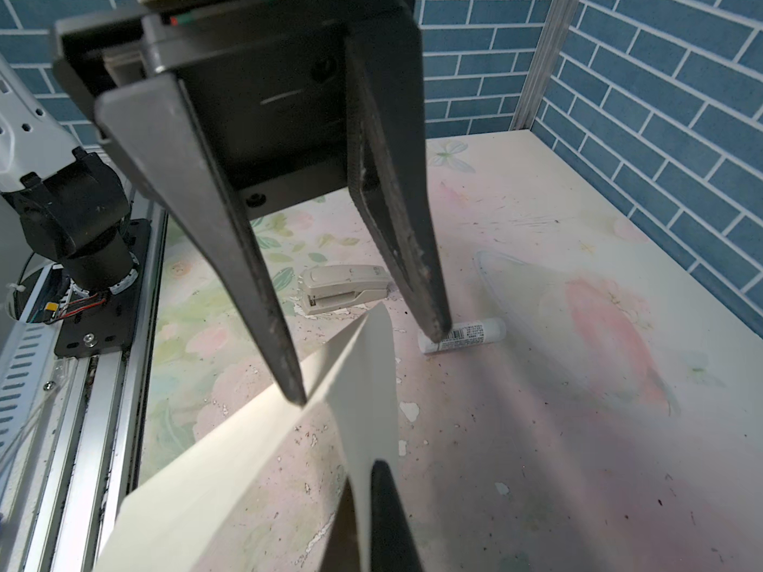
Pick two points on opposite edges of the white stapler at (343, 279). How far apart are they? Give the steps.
Real span: about 5.0 cm
Opposite edges: (340, 265), (349, 306)
Span in the image = sqrt((349 - 340)^2 + (306 - 265)^2) = 42 px
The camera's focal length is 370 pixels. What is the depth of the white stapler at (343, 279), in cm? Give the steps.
Depth = focal length * real span / span in the image = 370 * 5.0 / 42 = 44.0 cm
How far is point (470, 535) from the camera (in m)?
0.302
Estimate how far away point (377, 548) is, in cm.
6.7
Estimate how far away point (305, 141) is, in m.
0.132
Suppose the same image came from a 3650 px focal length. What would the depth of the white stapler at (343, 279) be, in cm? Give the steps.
Depth = focal length * real span / span in the image = 3650 * 5.0 / 42 = 434.5 cm
